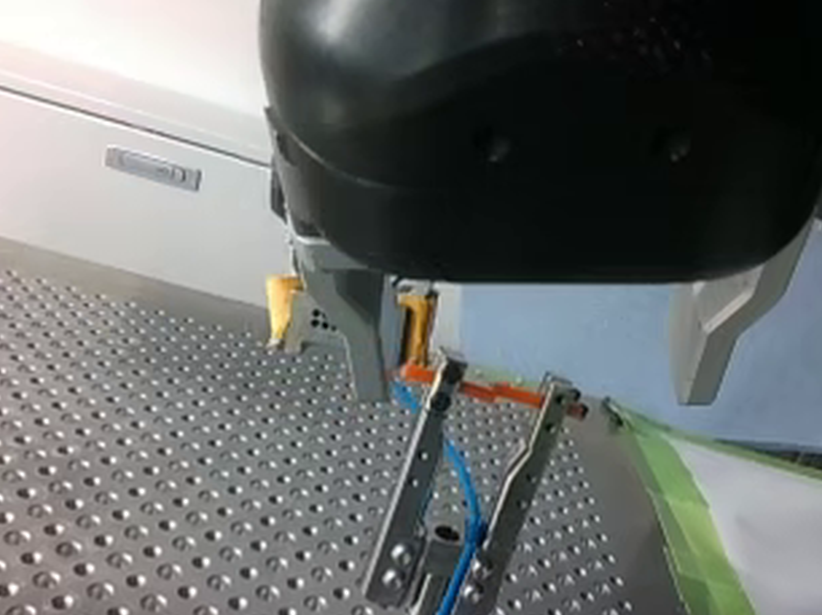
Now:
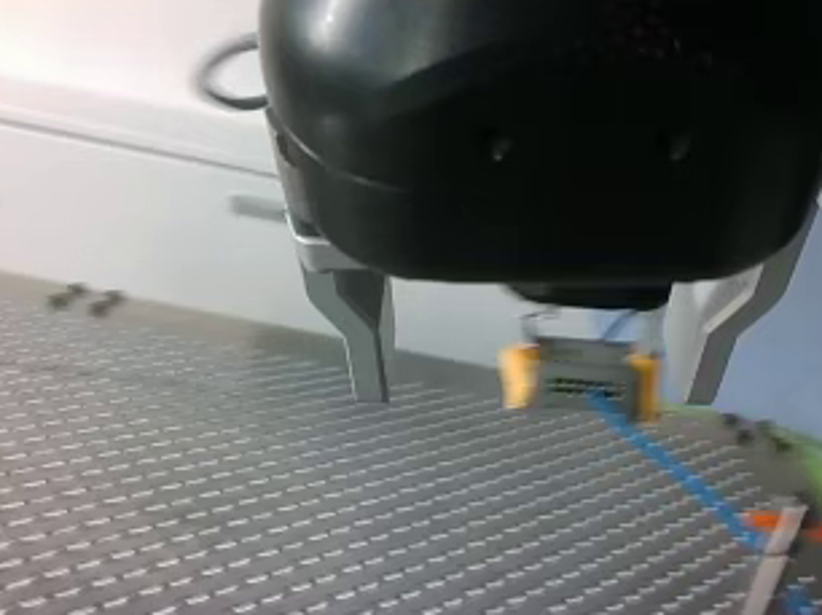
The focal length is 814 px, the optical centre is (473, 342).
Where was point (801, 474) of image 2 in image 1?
[628, 448]
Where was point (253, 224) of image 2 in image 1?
[133, 179]
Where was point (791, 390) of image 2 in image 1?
[642, 376]
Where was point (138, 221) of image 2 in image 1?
[8, 165]
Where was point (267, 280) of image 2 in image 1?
[143, 238]
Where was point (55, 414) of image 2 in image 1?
out of view
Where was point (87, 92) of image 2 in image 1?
out of view
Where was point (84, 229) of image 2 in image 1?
out of view
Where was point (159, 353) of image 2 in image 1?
out of view
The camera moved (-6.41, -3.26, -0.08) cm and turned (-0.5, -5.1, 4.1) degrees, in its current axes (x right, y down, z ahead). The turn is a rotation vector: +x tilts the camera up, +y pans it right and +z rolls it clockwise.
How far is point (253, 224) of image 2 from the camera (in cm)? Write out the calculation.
Same point in image 1: (133, 179)
Lens distortion: small
Without the rotation = (133, 179) rotated by (0.5, 5.1, -4.1) degrees = (204, 199)
Disparity in x = 204 - 253 = -49 px
Pixels from centre = 204 - 473 = -269 px
Depth = (focal length · move right - pixels from centre · move ahead) / disparity = (814 · (-6.41) - (-269) · (-0.08)) / (-49) = (-5217.74 - 21.52) / (-49) = -5239.26 / (-49) = 106.9 cm
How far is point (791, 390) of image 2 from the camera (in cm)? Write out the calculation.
Same point in image 1: (642, 376)
Lens distortion: small
Without the rotation = (642, 376) rotated by (0.5, 5.1, -4.1) degrees = (721, 355)
Disparity in x = 721 - 791 = -70 px
Pixels from centre = 721 - 473 = 248 px
Depth = (focal length · move right - pixels from centre · move ahead) / disparity = (814 · (-6.41) - 248 · (-0.08)) / (-70) = (-5217.74 - (-19.84)) / (-70) = -5197.9 / (-70) = 74.3 cm
